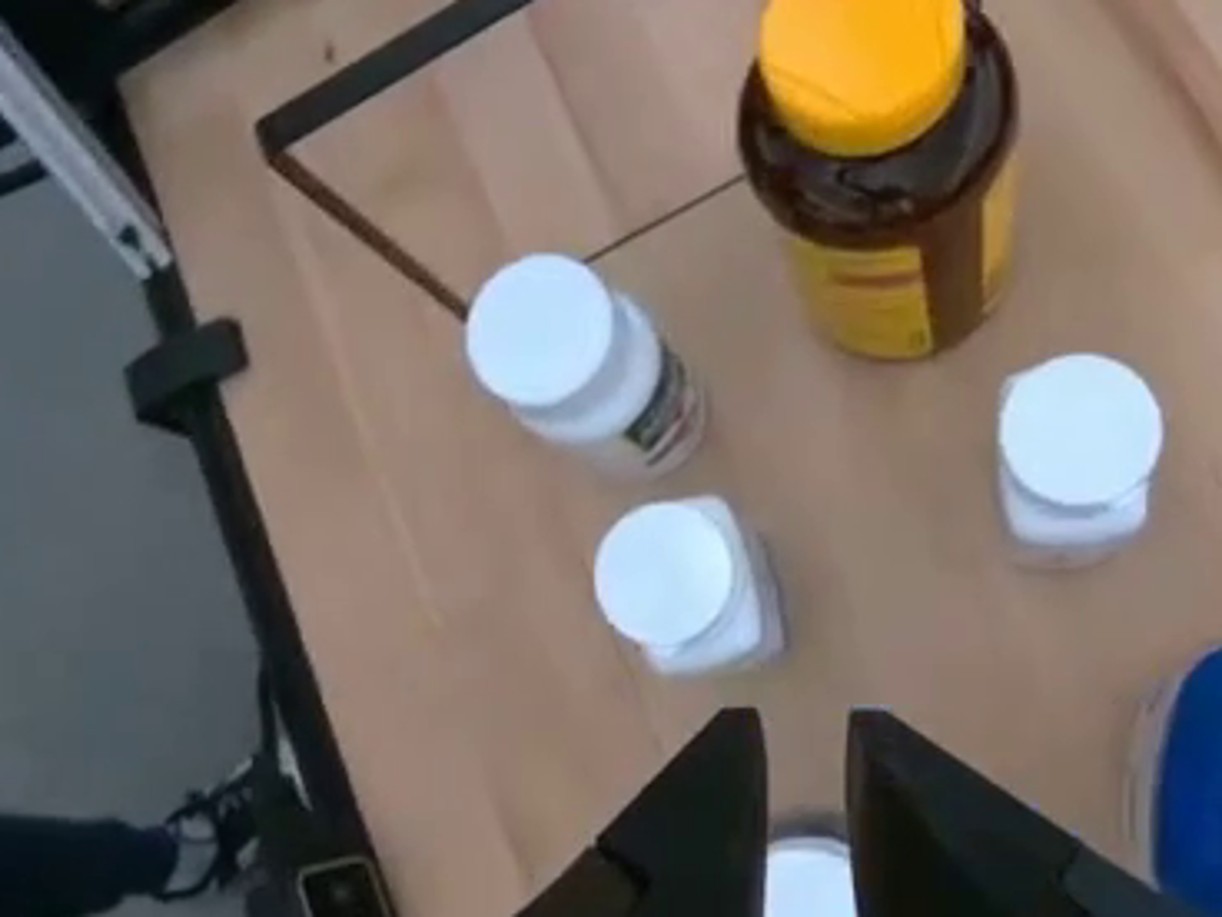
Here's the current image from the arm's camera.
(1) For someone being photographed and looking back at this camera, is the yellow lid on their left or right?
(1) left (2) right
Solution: 1
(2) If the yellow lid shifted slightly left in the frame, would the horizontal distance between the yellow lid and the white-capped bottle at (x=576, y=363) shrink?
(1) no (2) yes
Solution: 2
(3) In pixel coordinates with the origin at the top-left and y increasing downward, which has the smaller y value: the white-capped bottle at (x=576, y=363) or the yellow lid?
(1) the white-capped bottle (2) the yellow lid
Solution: 2
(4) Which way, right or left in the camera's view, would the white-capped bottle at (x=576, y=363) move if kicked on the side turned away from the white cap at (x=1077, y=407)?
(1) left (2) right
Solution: 2
